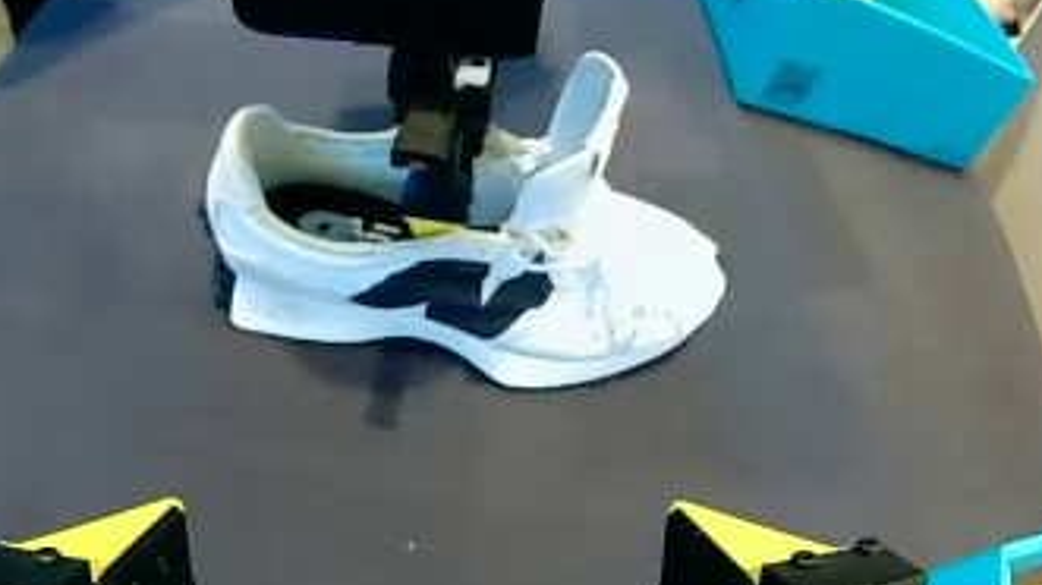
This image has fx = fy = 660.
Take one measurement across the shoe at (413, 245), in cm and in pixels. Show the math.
Physical span ≈ 23.8 cm
Edges: (234, 274), (657, 207)
Span in pixels = √((657 - 234)² + (274 - 207)²) = 428 px
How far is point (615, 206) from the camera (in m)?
0.35
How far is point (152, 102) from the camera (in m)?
0.46
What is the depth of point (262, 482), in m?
0.32
